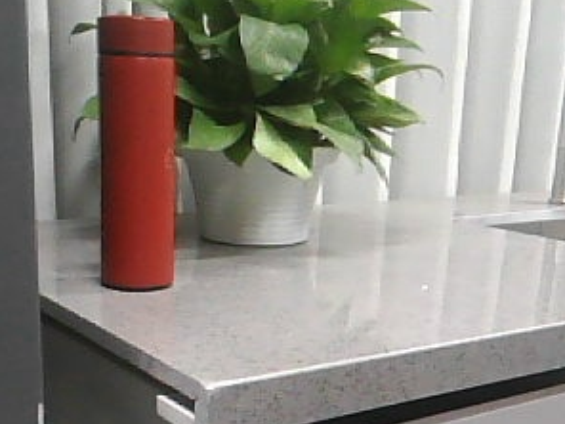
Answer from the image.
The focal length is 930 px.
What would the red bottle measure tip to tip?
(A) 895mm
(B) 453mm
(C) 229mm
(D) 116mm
(C)

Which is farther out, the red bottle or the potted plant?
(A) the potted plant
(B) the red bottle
(A)

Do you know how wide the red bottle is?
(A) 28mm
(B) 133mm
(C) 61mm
(C)

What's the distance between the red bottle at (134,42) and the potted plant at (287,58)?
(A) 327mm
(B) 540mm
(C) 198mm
(C)

